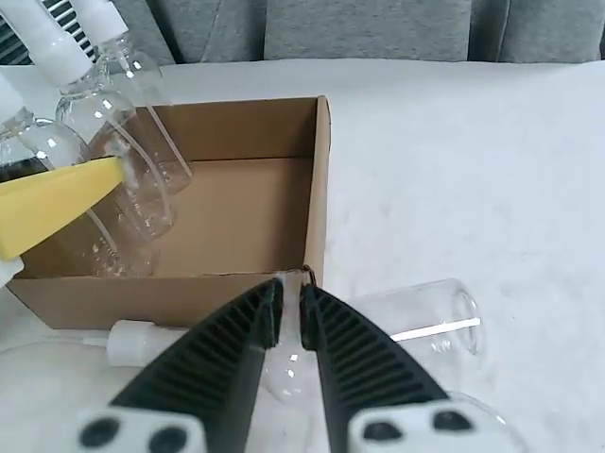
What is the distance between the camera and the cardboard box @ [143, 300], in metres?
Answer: 0.211 m.
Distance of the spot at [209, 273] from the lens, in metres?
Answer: 0.273 m.
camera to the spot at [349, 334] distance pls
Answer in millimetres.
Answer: 111 mm.
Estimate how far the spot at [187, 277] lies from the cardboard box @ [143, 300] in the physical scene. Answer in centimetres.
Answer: 3.5 cm.
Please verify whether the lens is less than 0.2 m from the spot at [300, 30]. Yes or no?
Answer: No.
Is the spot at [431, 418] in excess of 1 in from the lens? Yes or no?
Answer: Yes.
